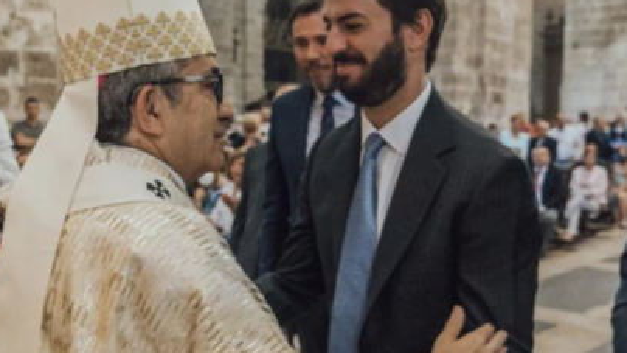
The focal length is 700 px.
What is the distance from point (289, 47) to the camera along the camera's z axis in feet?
65.4

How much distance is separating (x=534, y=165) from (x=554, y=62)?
48.6ft

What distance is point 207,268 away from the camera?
971 millimetres

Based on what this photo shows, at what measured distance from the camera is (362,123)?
64.8 inches

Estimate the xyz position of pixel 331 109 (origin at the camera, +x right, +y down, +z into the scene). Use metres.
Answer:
(0.07, -0.25, 2.64)

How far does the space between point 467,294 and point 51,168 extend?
2.59 ft

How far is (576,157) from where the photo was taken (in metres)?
9.28

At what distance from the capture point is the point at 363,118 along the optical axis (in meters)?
1.63

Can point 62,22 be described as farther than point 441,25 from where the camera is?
No

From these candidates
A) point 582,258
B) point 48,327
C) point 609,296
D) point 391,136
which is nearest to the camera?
point 48,327

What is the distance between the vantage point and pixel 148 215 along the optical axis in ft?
3.30

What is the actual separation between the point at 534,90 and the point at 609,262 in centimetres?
1574

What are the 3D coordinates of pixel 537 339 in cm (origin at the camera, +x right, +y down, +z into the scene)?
(139, 101, 434)

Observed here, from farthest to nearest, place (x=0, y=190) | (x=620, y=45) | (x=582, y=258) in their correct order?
1. (x=620, y=45)
2. (x=582, y=258)
3. (x=0, y=190)

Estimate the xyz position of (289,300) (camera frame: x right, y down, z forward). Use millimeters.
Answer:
(-58, 300, 1700)

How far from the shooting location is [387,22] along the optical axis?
4.91 feet

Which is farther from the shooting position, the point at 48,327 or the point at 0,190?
the point at 0,190

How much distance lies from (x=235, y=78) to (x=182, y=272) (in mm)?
15211

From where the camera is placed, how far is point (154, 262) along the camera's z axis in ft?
3.16

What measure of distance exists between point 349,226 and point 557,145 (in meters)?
8.63

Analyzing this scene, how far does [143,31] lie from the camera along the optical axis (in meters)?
1.08

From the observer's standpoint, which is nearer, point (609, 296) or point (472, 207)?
point (472, 207)

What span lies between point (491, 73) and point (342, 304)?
7.70 m
